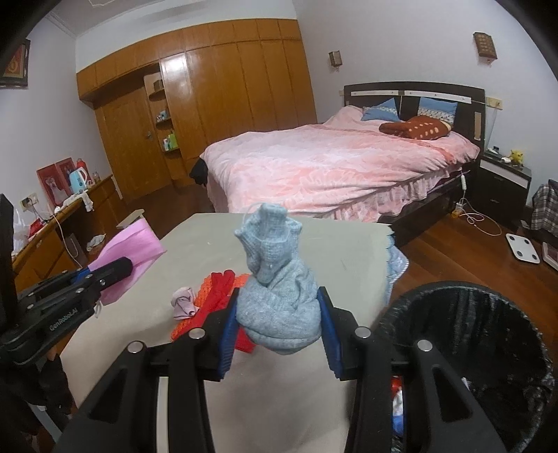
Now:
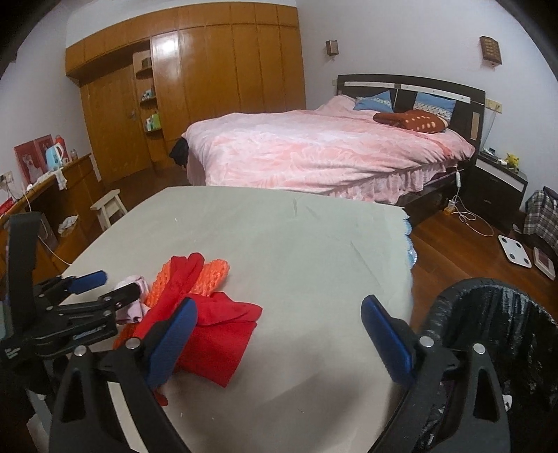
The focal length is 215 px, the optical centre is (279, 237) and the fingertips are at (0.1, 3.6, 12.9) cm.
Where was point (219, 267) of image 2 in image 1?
[246, 279]
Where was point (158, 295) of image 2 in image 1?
[203, 299]
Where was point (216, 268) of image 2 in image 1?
[244, 280]
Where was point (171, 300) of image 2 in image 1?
[215, 301]
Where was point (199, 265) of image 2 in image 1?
[232, 279]
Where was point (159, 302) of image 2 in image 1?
[205, 304]
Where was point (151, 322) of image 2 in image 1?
[203, 315]
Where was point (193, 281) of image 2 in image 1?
[228, 290]
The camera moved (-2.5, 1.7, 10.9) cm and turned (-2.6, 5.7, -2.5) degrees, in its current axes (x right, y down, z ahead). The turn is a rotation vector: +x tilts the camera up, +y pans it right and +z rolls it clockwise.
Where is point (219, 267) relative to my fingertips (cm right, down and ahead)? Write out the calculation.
Match in image 1: (246, 279)
Lens distortion: small
Without the rotation = (246, 279) rotated by (2.6, -5.7, 2.5) degrees = (222, 268)
Shift in x = 222 - 219 = 3 px, too small to triangulate
Depth by eye ~ 20.6 cm
Right of the camera ~ -6.0 cm
Down from the camera ~ 3.0 cm
Offset = (right, down, depth) - fingertips = (-6.0, 3.0, 20.6) - (0.1, 3.6, 12.9) = (-6.1, -0.6, 7.7) cm
Between the fingers? no
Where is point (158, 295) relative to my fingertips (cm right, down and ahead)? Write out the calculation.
Match in image 1: (203, 299)
Lens distortion: too large to triangulate
Depth by eye ~ 20.8 cm
Right of the camera ~ -13.6 cm
Down from the camera ~ 6.5 cm
Offset = (right, down, depth) - fingertips = (-13.6, 6.5, 20.8) - (0.1, 3.6, 12.9) = (-13.7, 2.9, 7.9) cm
Between the fingers? no
